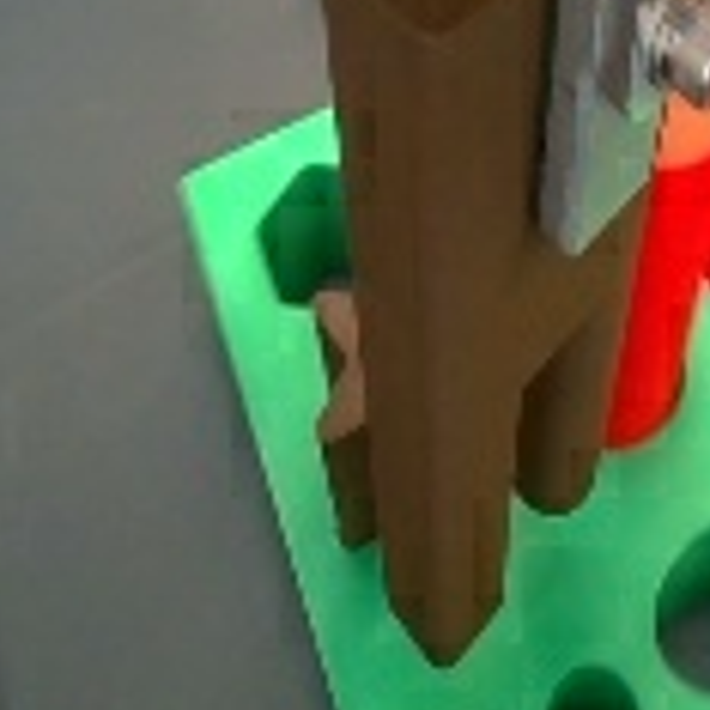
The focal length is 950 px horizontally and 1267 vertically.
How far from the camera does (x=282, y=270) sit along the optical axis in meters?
0.365

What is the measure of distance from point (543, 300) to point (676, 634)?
0.547ft

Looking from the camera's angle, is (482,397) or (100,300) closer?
(482,397)

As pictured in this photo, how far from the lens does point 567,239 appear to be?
153 mm

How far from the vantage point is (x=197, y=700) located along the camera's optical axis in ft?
1.074

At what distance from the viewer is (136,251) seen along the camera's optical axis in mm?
411

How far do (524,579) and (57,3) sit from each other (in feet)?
1.098

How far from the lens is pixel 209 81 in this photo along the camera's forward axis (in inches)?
17.60

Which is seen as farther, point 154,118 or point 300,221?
point 154,118

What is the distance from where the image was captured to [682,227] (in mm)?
223

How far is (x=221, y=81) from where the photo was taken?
17.57 inches

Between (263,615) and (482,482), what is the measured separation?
0.159m

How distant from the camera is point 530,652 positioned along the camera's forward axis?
26.9 centimetres

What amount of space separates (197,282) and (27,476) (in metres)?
0.086

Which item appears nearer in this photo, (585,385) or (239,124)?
(585,385)

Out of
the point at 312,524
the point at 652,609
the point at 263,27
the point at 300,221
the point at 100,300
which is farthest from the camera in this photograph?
the point at 263,27

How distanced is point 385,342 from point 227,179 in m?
0.201

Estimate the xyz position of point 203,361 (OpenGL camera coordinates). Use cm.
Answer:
(-5.9, -0.2, -38.4)

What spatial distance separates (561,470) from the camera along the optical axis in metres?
0.231

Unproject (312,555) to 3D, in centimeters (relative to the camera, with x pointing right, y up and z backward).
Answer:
(-1.2, -4.5, -29.0)

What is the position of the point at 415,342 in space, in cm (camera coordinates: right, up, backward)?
(1.1, 0.2, -16.2)

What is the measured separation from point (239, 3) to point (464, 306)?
1.114ft

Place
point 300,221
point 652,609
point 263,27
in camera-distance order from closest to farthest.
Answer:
point 652,609, point 300,221, point 263,27
